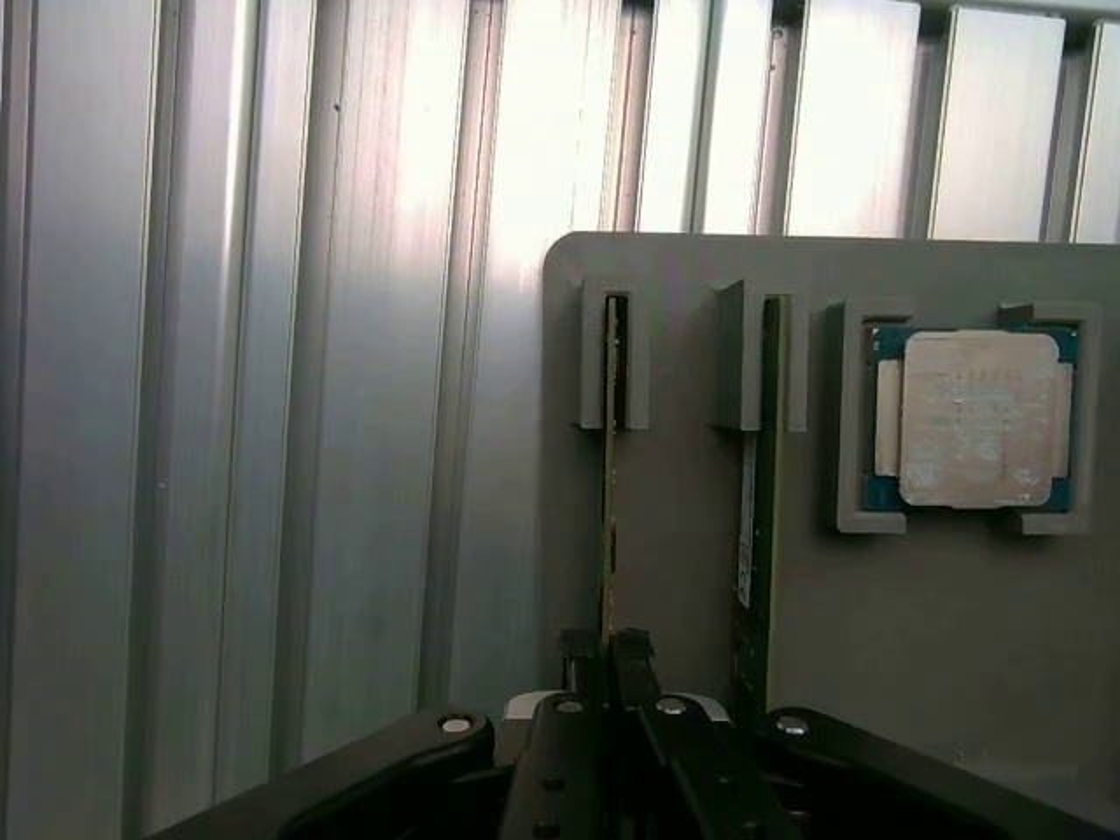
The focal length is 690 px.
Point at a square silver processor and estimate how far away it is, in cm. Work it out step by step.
Pixel: (982, 433)
Edge pixels: (983, 331), (983, 508)
Size in the image = 508 - 331 = 177 px
True size ≈ 4.3 cm
Depth = focal length · true size / size in the image = 690 · 4.3 / 177 = 16.8 cm
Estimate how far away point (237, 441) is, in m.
0.185
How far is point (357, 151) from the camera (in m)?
0.182
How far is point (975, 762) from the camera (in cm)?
18.6
